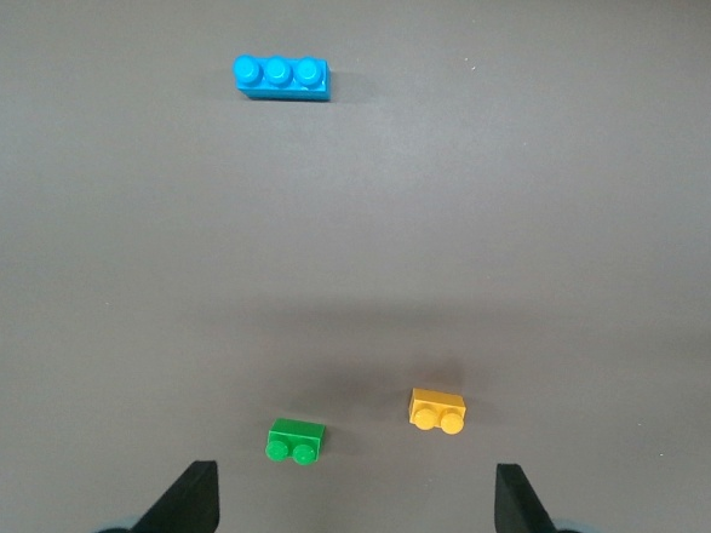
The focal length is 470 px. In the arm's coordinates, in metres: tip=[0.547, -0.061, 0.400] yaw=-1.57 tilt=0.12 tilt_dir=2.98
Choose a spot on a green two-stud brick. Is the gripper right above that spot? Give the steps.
Green two-stud brick: pixel (294, 439)
Going straight down, the gripper lands at: (387, 277)
Gap right in the picture ≈ -0.112 m
Gap up in the picture ≈ -0.187 m
Picture right, in the arm's axes = (cos(yaw), sin(yaw)) = (cos(-1.57), sin(-1.57)) = (0.001, -1.000)
Picture up, in the arm's axes = (-sin(yaw), cos(yaw)) = (1.000, 0.001)
Move = gap right × picture right + gap up × picture up = -0.112 × (0.001, -1.000) + (-0.187) × (1.000, 0.001) = (-0.187, 0.112) m
New position = tip + move = (0.547, -0.061) + (-0.187, 0.112) = (0.360, 0.051) m
Distance to move = √((-0.187)² + 0.112²) = 0.218 m
Lined up (within 0.02 m)? 0.218 ≥ 0.02, so no
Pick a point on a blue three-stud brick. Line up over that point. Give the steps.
Blue three-stud brick: pixel (276, 78)
Going straight down, the gripper lands at: (387, 277)
Gap right in the picture ≈ -0.108 m
Gap up in the picture ≈ 0.215 m
Picture right, in the arm's axes = (cos(yaw), sin(yaw)) = (cos(-1.57), sin(-1.57)) = (0.001, -1.000)
Picture up, in the arm's axes = (-sin(yaw), cos(yaw)) = (1.000, 0.001)
Move = gap right × picture right + gap up × picture up = -0.108 × (0.001, -1.000) + 0.215 × (1.000, 0.001) = (0.215, 0.108) m
New position = tip + move = (0.547, -0.061) + (0.215, 0.108) = (0.762, 0.047) m
Distance to move = √(0.215² + 0.108²) = 0.241 m
Lined up before the move (within 0.02 m)? 0.241 ≥ 0.02, so no
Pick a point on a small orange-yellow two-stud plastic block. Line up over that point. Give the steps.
Small orange-yellow two-stud plastic block: pixel (431, 408)
Going straight down, the gripper lands at: (387, 277)
Gap right in the picture ≈ 0.052 m
Gap up in the picture ≈ -0.151 m
Picture right, in the arm's axes = (cos(yaw), sin(yaw)) = (cos(-1.57), sin(-1.57)) = (0.001, -1.000)
Picture up, in the arm's axes = (-sin(yaw), cos(yaw)) = (1.000, 0.001)
Move = gap right × picture right + gap up × picture up = 0.052 × (0.001, -1.000) + (-0.151) × (1.000, 0.001) = (-0.151, -0.052) m
New position = tip + move = (0.547, -0.061) + (-0.151, -0.052) = (0.396, -0.113) m
Distance to move = √((-0.151)² + (-0.052)²) = 0.160 m
Lined up before the move (within 0.02 m)? 0.160 ≥ 0.02, so no
